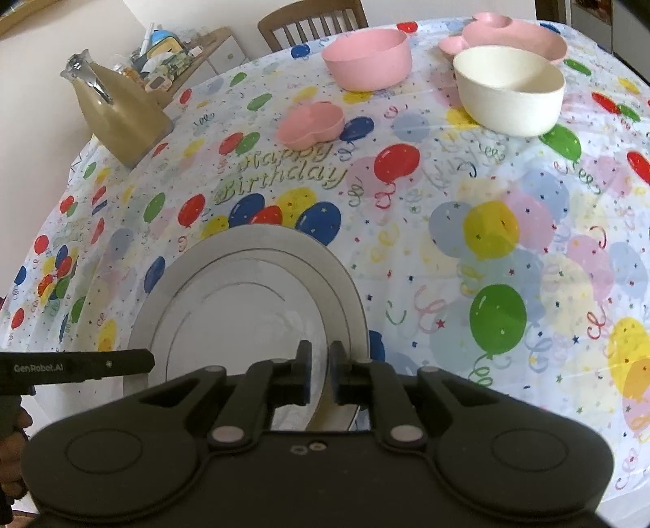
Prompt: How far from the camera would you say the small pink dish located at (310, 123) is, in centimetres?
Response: 30.1 cm

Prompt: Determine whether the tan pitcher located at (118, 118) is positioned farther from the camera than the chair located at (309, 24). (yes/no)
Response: no

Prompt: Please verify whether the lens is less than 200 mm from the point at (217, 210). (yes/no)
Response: no

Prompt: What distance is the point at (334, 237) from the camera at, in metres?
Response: 0.237 m

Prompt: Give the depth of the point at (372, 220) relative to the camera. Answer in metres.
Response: 0.232 m

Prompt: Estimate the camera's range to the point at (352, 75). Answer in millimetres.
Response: 299 mm

